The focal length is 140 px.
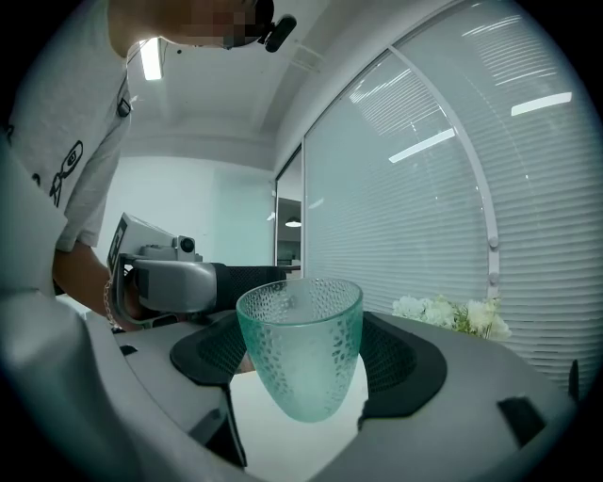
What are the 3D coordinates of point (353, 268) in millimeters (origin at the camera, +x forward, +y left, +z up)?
(721, -271, -148)

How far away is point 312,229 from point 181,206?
184.5cm

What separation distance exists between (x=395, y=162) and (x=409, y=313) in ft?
2.024

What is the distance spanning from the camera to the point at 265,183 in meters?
2.127

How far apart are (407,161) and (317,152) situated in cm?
83.9

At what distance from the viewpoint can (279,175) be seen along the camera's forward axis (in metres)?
2.091

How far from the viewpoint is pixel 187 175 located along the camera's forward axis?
5.304 feet

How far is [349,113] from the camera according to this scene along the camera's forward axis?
0.764m

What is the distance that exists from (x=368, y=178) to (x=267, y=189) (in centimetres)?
179.4

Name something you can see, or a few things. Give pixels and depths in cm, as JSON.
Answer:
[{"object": "cup", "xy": [299, 343], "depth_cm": 5.4}]

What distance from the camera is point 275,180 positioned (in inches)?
86.58

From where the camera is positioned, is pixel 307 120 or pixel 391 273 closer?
pixel 391 273

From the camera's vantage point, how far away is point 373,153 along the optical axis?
62.5cm

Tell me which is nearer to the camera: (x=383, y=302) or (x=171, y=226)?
(x=383, y=302)

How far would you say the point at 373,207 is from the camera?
2.083 ft

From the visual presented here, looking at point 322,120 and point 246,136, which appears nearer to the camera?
point 322,120

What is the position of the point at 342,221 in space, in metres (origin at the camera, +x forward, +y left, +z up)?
(0.823, -0.237, 0.116)

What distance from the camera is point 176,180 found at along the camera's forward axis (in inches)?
60.97
